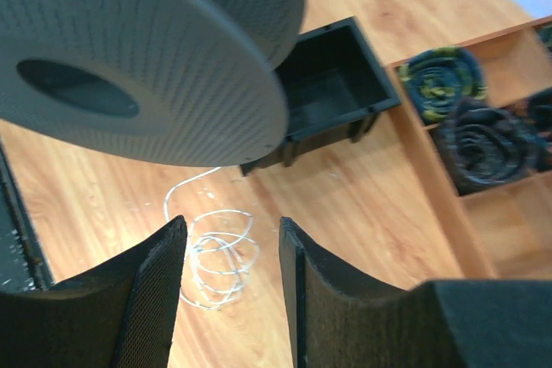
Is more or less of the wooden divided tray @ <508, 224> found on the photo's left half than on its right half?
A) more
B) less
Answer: B) less
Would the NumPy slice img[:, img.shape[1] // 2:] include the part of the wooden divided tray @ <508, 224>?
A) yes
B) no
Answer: A) yes
